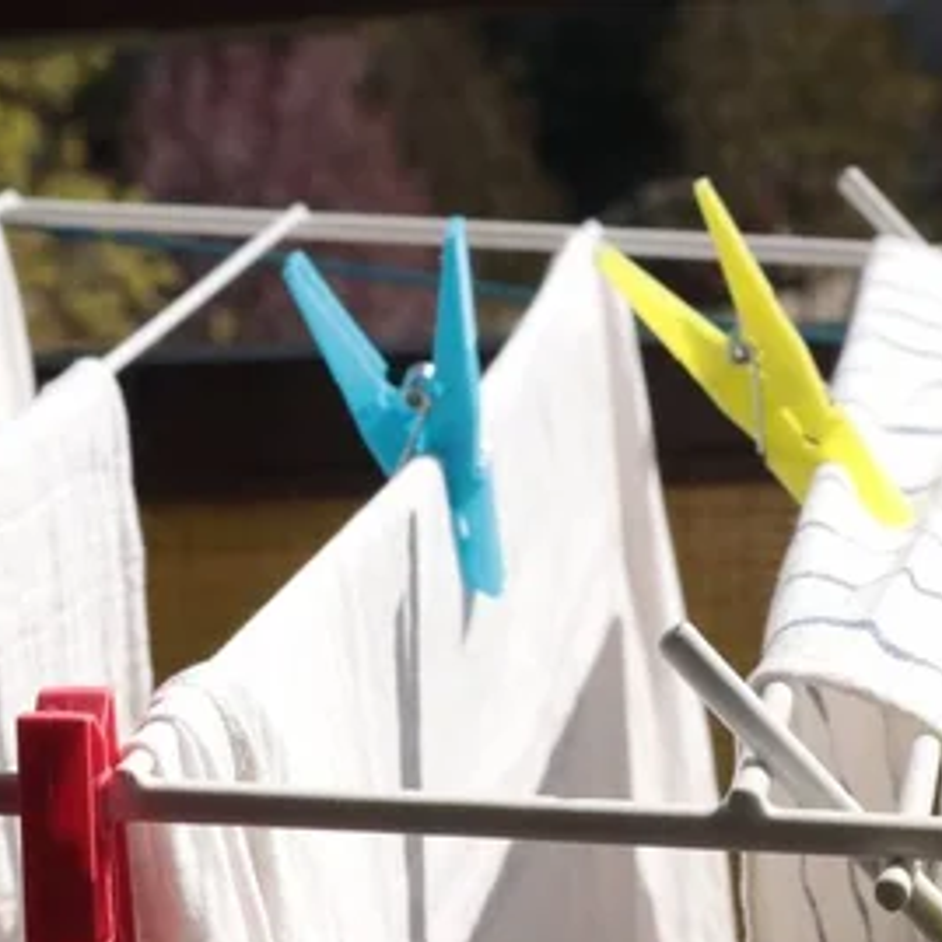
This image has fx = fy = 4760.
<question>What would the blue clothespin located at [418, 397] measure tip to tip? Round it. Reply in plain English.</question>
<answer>Probably 0.06m.</answer>
